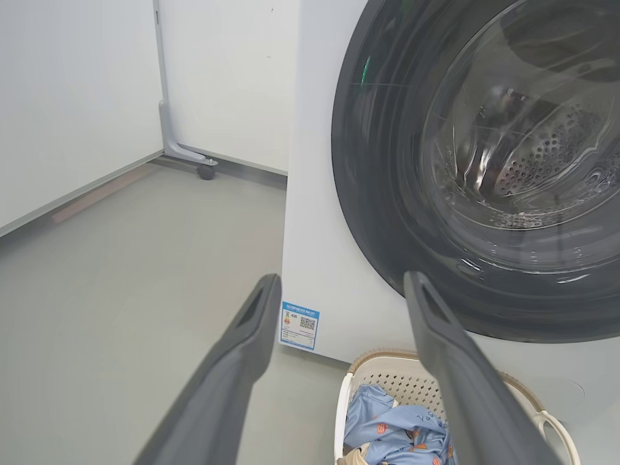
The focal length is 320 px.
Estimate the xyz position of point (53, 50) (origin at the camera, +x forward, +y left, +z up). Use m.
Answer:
(0.666, 0.538, 0.382)

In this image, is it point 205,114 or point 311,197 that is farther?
point 205,114

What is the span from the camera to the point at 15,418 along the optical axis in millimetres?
442

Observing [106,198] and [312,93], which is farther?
[106,198]

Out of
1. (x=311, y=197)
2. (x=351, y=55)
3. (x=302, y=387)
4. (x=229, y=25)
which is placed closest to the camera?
(x=351, y=55)

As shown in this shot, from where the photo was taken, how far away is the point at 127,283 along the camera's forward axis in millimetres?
660

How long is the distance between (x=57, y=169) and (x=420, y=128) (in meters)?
0.84

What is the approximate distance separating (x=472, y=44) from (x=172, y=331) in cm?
60.5

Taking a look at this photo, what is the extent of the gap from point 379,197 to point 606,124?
0.22m

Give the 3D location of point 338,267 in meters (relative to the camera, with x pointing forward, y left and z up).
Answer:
(0.419, -0.039, -0.047)

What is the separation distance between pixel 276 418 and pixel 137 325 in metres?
0.30

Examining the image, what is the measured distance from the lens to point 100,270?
0.68 meters

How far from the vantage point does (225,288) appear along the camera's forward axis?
67.5 centimetres

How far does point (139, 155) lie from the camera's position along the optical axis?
0.99m

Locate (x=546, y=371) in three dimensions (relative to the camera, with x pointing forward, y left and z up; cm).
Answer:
(40.8, -32.7, -19.4)

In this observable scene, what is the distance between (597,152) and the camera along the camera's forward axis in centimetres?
27.4

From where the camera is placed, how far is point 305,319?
490mm

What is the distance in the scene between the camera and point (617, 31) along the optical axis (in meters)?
0.21

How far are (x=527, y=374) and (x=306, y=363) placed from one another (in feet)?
1.11

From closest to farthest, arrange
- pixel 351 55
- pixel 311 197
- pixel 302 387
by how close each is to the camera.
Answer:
pixel 351 55 → pixel 311 197 → pixel 302 387

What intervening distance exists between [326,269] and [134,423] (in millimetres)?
344

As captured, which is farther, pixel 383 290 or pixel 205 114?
pixel 205 114

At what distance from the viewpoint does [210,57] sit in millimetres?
887
